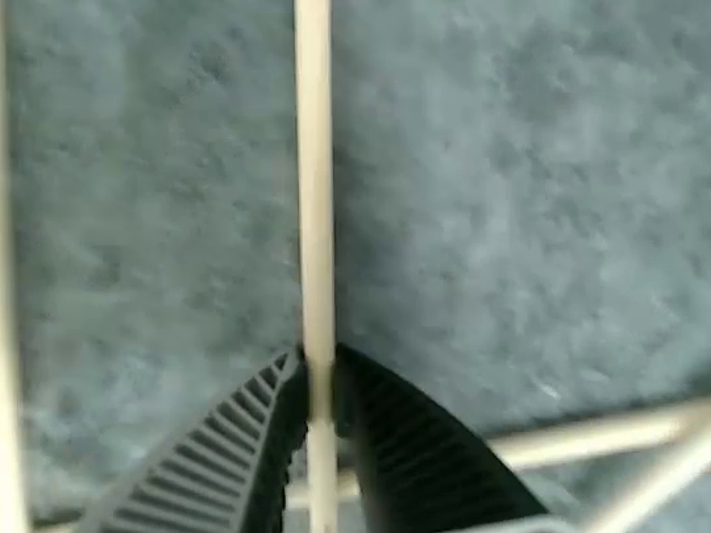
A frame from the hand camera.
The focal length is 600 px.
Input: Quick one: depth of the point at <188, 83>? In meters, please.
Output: 0.113 meters.
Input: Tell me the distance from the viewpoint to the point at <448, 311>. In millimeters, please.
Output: 131 millimeters.
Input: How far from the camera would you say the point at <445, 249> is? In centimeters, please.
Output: 12.6 centimeters.
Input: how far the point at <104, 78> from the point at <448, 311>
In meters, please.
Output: 0.083 meters.
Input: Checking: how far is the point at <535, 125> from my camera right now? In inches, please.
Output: 4.6 inches.
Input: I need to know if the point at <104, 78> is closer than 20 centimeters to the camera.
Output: Yes.
